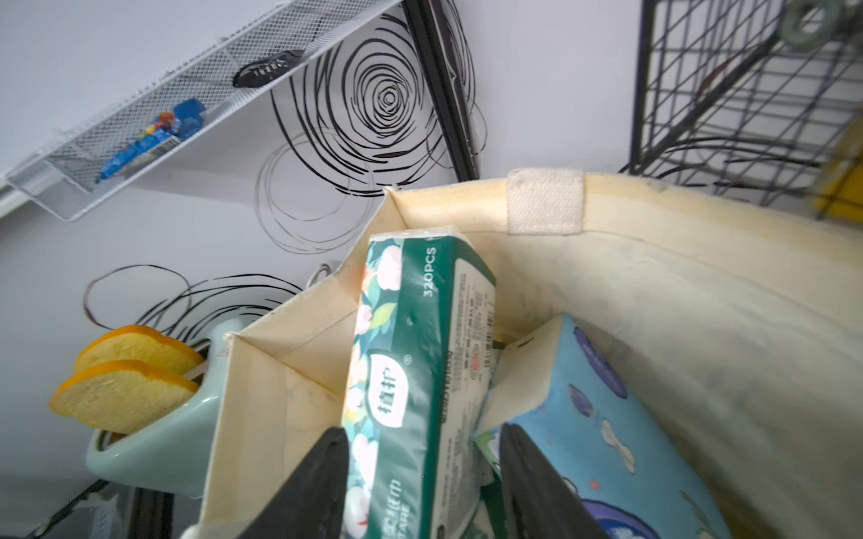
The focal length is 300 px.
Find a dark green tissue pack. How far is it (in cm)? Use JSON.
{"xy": [421, 349], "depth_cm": 13.6}
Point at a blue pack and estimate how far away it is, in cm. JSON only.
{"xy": [583, 409], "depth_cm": 14.8}
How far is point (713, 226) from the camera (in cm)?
11.5
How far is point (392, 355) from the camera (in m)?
0.140
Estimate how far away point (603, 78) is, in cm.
32.3
